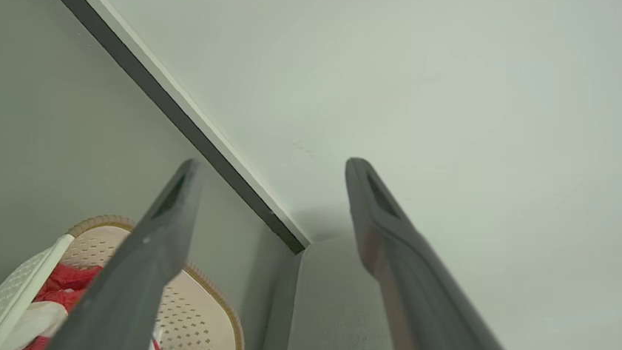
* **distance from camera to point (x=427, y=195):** 32.1 in
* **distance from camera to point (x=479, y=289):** 41.8 in
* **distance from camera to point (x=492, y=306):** 44.1 in
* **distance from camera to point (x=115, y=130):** 22.2 in
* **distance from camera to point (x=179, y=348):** 20.0 in
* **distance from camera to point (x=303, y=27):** 21.9 in
